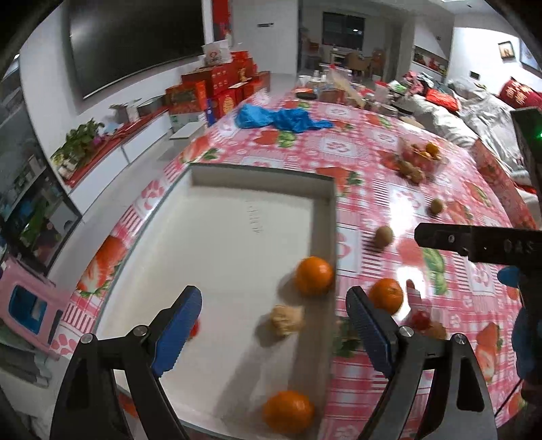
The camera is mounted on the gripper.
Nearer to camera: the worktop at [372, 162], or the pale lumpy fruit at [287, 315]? The pale lumpy fruit is closer.
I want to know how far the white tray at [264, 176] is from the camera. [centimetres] 27.8 cm or so.
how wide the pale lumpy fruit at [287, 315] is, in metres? Just about 0.027 m.
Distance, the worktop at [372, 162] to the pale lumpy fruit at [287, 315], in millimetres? About 331 mm apart.
